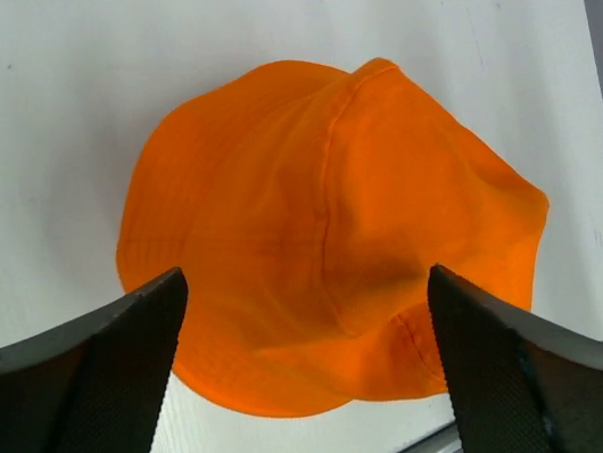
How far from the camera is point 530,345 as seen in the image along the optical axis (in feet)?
0.27

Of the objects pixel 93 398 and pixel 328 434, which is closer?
pixel 93 398

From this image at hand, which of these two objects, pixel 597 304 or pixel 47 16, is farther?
pixel 597 304

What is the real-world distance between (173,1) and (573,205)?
20.35 inches

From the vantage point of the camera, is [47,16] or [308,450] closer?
[47,16]

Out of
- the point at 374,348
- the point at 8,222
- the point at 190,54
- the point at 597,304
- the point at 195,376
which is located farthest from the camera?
the point at 597,304

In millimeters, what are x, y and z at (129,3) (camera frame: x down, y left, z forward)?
(-176, 136, 350)

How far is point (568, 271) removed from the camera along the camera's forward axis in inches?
21.45

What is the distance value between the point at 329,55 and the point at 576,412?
404 mm

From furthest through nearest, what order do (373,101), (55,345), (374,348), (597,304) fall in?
(597,304) > (374,348) > (373,101) > (55,345)

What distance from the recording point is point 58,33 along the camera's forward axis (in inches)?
12.96

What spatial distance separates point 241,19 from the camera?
388 millimetres

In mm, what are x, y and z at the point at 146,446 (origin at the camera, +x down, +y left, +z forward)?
(57, 40, 114)

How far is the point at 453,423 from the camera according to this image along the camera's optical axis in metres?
0.46

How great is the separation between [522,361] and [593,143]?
620 millimetres

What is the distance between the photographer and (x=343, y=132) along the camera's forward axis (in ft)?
0.56

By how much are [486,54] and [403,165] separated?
1.362 feet

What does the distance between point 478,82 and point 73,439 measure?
526 millimetres

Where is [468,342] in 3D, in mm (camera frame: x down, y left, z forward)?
(30, -43, 112)

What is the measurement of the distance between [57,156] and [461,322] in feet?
1.02

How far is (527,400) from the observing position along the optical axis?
0.08 meters

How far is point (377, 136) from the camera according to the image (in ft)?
0.58

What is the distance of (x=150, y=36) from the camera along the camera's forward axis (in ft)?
1.17
